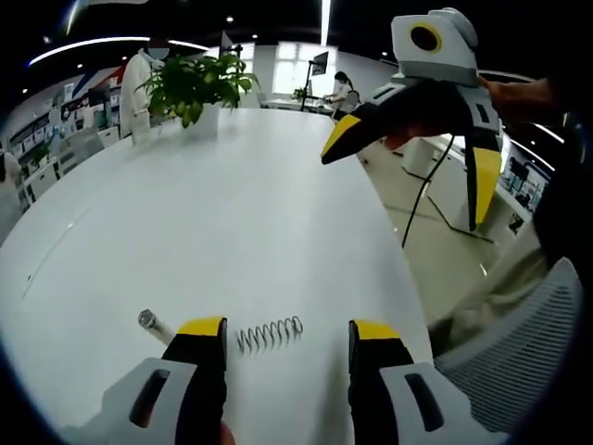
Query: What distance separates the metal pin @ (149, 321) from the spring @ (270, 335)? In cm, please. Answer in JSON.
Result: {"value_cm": 9.3}
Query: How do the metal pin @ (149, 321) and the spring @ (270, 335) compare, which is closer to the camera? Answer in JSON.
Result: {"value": "metal pin"}
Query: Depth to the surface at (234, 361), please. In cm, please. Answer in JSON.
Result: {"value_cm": 12.1}
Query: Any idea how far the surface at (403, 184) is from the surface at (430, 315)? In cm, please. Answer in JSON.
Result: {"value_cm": 217.0}
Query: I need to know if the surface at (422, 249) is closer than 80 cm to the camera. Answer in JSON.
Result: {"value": false}
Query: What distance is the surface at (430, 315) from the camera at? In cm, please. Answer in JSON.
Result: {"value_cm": 95.8}
